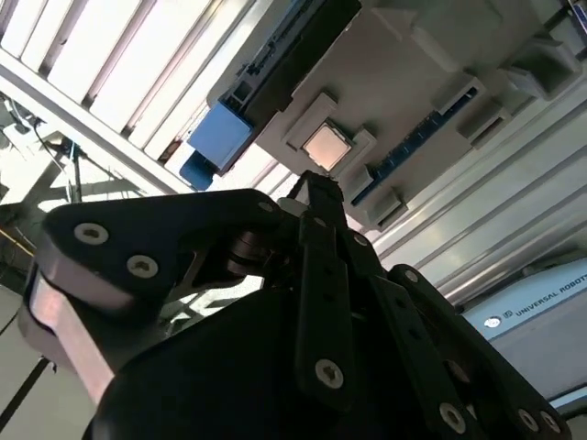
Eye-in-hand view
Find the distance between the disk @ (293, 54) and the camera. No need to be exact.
16cm

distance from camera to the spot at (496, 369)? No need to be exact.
9cm

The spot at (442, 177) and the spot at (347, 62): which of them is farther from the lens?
the spot at (442, 177)

